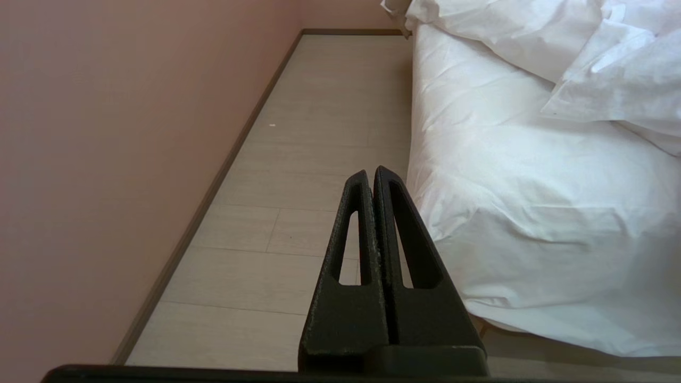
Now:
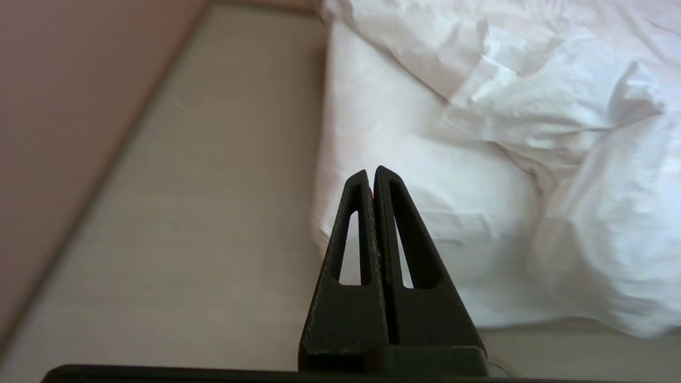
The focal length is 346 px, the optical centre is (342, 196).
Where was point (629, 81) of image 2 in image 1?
out of view
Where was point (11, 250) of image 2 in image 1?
[139, 254]
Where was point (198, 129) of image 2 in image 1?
[291, 147]
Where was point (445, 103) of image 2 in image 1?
[552, 87]
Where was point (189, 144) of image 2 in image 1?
[283, 161]
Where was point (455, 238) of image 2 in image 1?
[577, 238]
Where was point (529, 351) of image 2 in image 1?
out of view
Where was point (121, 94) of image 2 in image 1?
[225, 119]
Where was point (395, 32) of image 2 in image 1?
[488, 22]
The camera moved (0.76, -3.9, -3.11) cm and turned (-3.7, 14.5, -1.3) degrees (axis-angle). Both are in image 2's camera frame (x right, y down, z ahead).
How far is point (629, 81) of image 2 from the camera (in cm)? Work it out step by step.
Match in image 1: out of view, so can't triangulate
Depth ≈ 48.4 cm
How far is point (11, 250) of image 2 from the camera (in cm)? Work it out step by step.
Match in image 1: (139, 254)
Lens distortion: small
With the camera's turn undone = (139, 254) rotated by (3.7, -14.5, 1.3) degrees = (-1, 234)
Disparity in y = 234 − 250 = -16 px
Pixels from centre = 234 − 196 = 38 px
Depth = (focal length × move down − pixels from centre × move ahead) / disparity = (346 × (-3.9) − 38 × (-3.11)) / (-16) = (-1349.4 − (-118.18)) / (-16) = -1231.22 / (-16) = 77.0 cm
